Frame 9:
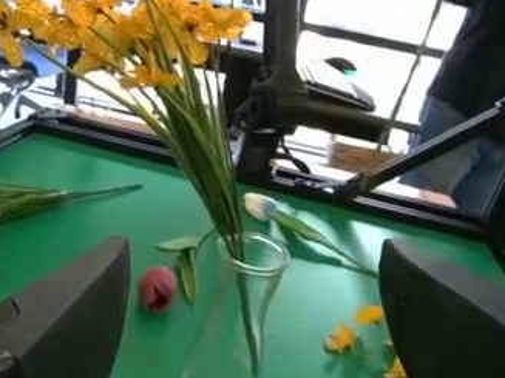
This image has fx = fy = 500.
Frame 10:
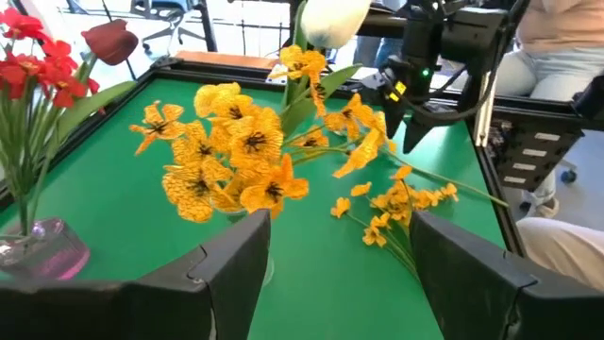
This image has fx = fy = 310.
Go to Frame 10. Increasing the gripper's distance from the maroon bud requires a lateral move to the right.
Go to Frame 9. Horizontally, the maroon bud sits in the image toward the left.
